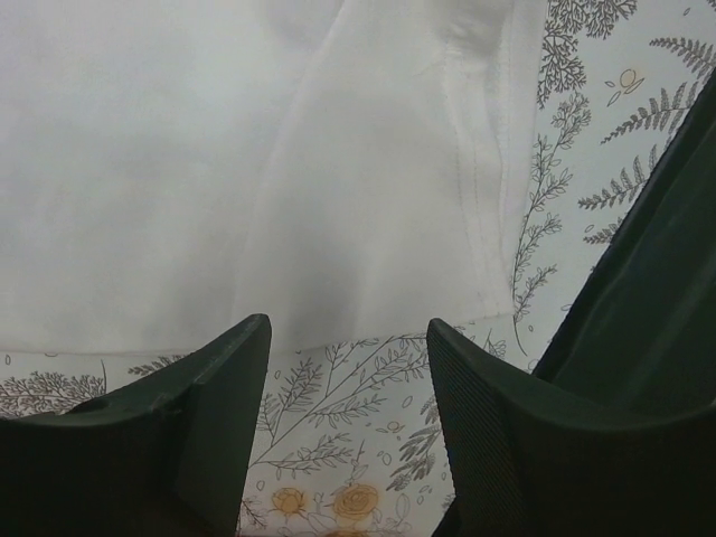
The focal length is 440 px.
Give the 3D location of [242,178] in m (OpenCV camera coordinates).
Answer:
(-0.043, -0.038, 0.175)

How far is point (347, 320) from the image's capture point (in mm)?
208

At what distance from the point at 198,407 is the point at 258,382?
53 millimetres

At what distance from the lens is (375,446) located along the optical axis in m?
0.24

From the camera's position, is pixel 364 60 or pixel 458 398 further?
pixel 364 60

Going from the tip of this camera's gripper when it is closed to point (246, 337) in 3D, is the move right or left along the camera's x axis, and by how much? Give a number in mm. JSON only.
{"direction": "left", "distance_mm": 27}

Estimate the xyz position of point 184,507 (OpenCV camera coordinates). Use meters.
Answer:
(-0.029, 0.041, 0.076)

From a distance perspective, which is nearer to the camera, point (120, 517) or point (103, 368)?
point (120, 517)

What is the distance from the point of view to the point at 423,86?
6.89 inches

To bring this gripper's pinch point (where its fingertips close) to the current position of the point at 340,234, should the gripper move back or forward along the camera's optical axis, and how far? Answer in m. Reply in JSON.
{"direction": "forward", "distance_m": 0.042}

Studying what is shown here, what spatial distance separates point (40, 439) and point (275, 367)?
170mm

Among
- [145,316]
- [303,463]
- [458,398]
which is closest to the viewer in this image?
[458,398]

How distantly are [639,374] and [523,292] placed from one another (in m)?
0.10

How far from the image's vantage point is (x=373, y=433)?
23.7 cm

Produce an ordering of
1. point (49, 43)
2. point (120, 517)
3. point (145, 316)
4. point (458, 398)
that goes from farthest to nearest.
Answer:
point (145, 316), point (49, 43), point (458, 398), point (120, 517)

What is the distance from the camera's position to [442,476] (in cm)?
25.9

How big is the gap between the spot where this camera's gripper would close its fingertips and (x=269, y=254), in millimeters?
58

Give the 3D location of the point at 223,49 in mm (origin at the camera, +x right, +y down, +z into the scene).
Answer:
(-46, -80, 157)

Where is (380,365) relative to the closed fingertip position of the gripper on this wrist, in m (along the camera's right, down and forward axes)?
(0.017, 0.029, 0.071)

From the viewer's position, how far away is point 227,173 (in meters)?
0.17

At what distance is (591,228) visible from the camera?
214 mm

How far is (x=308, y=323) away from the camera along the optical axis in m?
0.20

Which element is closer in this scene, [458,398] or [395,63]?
[458,398]

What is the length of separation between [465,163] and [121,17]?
0.462 ft

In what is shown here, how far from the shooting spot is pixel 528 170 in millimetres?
197

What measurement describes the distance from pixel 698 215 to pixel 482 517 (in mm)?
220

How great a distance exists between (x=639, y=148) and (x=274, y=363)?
199 millimetres
